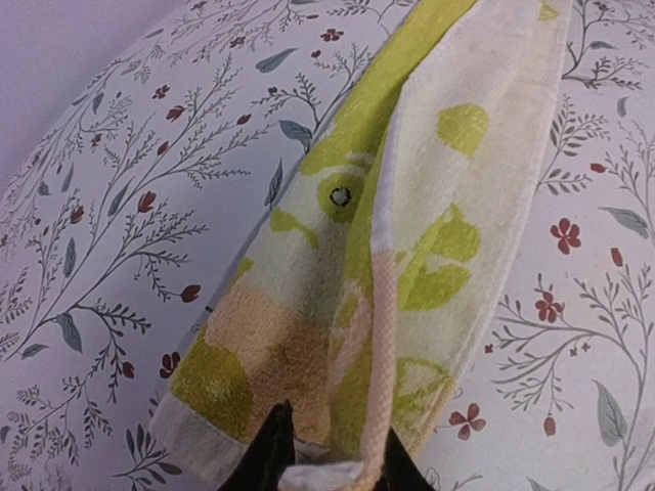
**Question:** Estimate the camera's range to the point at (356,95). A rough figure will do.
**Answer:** approximately 0.18 m

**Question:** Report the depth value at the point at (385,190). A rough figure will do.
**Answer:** approximately 0.14 m

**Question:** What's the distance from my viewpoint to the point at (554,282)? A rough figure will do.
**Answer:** approximately 0.13 m

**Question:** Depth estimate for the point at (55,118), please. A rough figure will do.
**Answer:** approximately 0.30 m

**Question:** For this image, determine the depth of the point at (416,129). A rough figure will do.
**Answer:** approximately 0.16 m

